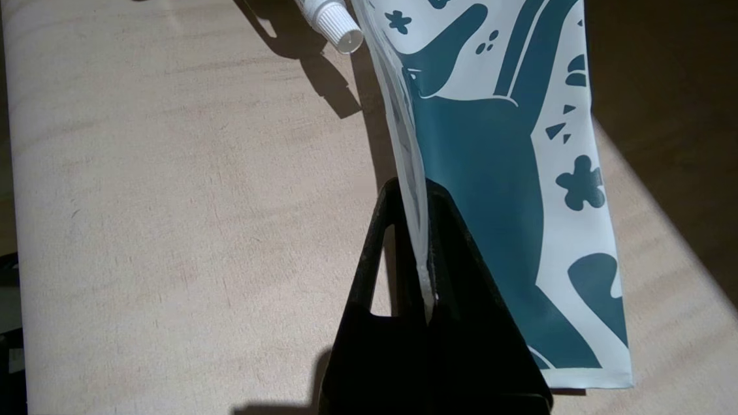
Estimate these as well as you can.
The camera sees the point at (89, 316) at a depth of 12.6 cm.
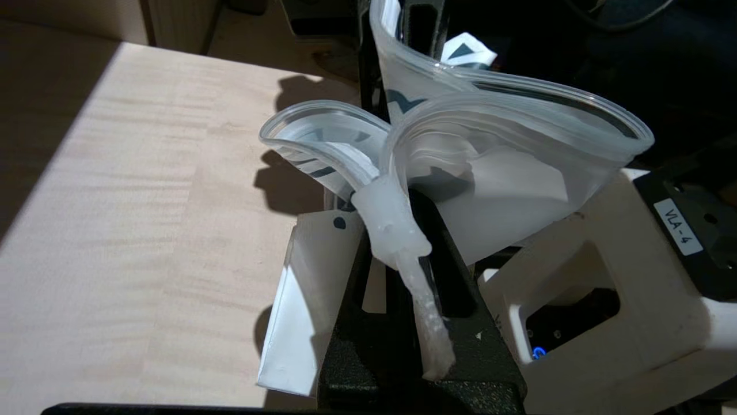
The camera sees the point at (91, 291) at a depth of 19.3 cm.
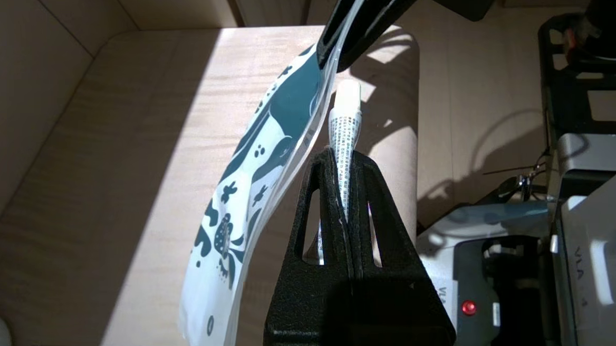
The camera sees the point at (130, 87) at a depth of 36.7 cm.
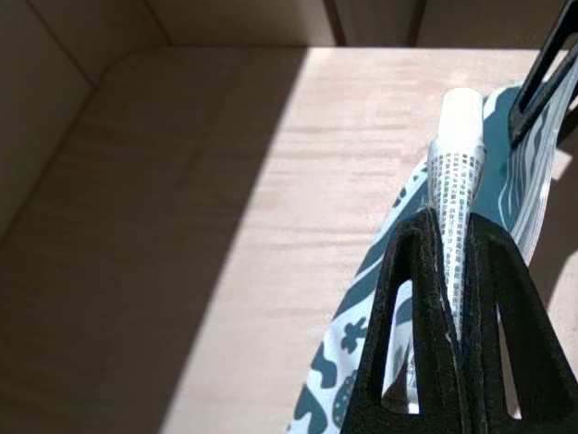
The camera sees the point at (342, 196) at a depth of 34.3 cm.
